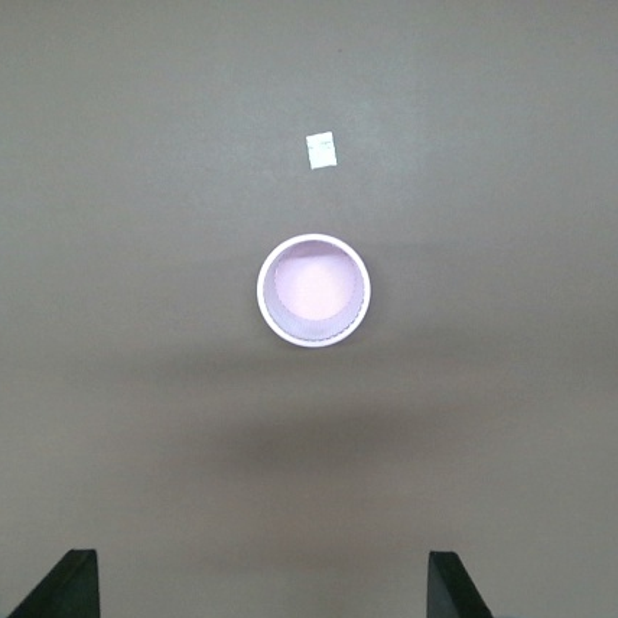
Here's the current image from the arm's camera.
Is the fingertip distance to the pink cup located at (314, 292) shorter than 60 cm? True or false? True.
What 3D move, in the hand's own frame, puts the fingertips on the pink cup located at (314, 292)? 2.3 cm right, 8.7 cm up and 38.2 cm forward.
